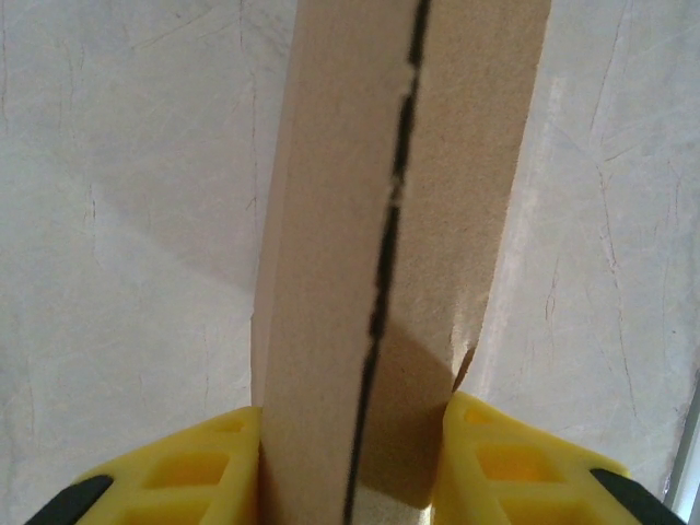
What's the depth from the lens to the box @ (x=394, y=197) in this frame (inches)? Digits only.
2.5
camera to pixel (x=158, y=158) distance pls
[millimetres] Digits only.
211
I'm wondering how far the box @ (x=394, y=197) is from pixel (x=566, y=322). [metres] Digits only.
0.201
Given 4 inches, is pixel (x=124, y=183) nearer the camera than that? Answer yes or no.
No.
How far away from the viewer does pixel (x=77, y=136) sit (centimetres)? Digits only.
20.9
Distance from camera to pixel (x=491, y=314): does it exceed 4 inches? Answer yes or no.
Yes.
